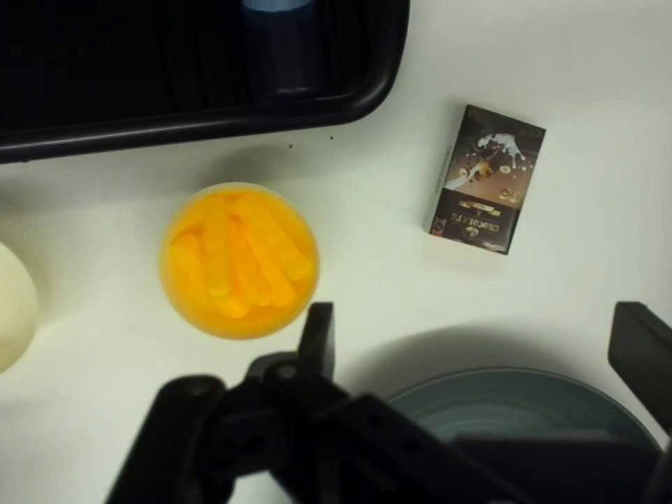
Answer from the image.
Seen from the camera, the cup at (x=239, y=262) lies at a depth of 26.0 cm.
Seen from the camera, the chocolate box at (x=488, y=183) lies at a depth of 28.9 cm.
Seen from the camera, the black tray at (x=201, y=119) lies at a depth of 25.7 cm.
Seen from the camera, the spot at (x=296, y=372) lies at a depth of 11.7 cm.
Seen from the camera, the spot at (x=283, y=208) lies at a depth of 25.9 cm.
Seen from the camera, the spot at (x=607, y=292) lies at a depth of 32.7 cm.
